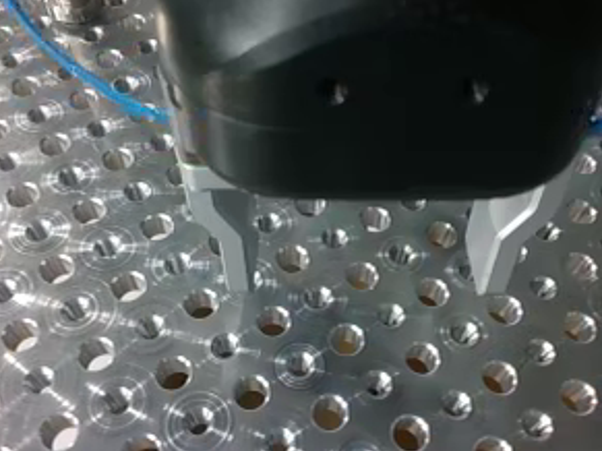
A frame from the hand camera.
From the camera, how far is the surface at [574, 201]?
193 mm
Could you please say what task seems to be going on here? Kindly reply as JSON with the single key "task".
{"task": "No clear task is visible; a gripper is positioned above a perforated metal surface"}
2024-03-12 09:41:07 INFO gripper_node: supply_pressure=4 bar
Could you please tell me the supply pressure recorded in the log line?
4 bar
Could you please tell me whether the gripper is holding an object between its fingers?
No, there is nothing between the gripper's fingers.
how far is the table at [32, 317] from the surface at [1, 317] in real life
8 mm
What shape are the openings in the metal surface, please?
The openings are round.
